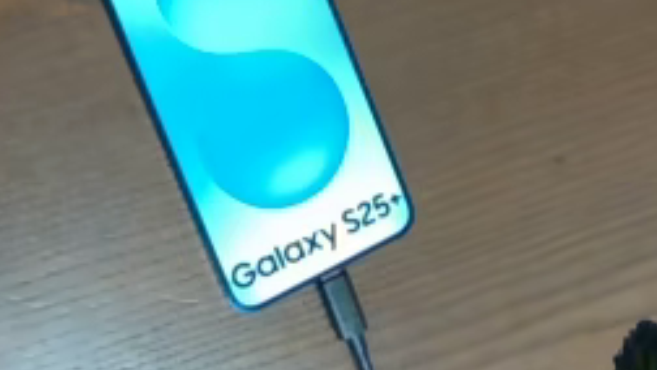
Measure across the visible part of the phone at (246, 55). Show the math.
Actual size ~ 7.4 cm
Opposite edges: (144, 97), (337, 19)
Size in pixels = sqrt((337 - 144)**2 + (97 - 19)**2) = 208 px
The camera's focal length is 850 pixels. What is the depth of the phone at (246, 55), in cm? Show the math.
Depth = focal length * actual size / size in pixels = 850 * 7.4 / 208 = 30.2 cm
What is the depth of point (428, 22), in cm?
32.4
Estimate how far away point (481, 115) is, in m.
0.330
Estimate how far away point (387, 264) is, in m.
0.314
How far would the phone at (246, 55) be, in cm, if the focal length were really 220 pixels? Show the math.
Depth = focal length * actual size / size in pixels = 220 * 7.4 / 208 = 7.8 cm
